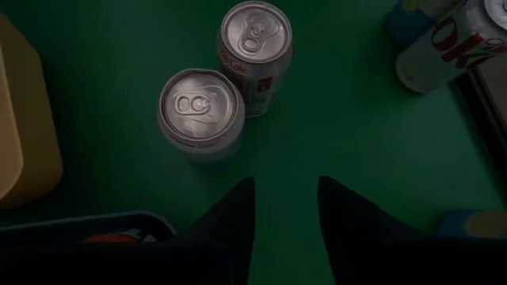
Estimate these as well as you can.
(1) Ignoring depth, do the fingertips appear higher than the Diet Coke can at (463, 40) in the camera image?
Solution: no
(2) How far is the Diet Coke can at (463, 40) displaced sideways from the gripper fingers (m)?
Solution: right 0.195 m
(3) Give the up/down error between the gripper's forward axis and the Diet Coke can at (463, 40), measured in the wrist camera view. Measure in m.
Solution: up 0.063 m
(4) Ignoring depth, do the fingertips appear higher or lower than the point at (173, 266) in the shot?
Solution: higher
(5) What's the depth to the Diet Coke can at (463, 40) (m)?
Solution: approximately 0.248 m
